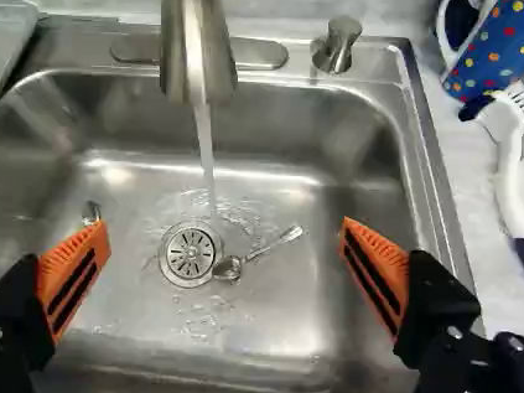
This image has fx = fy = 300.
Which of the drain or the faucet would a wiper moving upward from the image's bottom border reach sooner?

the drain

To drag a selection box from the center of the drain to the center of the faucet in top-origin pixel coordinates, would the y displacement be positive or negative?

negative

